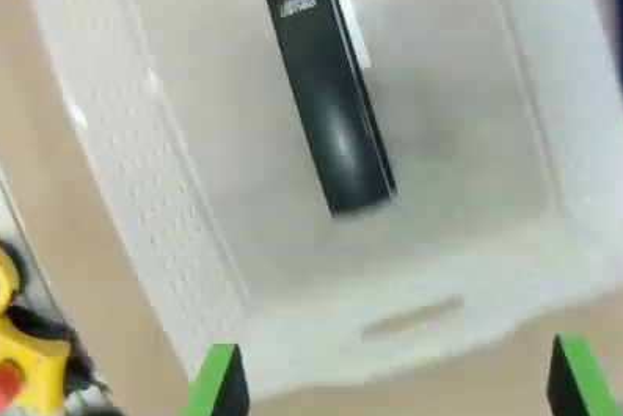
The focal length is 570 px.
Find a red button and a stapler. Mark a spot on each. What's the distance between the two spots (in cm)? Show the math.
Red button: at (5, 377), depth: about 39.5 cm
Stapler: at (330, 93), depth: about 24.8 cm
Difference across the image: about 36.8 cm
Depth difference = 39.5 - 24.8 = 14.7 cm
Distance = sqrt(difference across the image^2 + depth difference^2) = sqrt(36.8^2 + 14.7^2) = 39.6 cm
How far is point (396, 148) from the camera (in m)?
0.297
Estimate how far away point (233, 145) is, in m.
0.295
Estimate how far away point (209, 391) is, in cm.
12.7
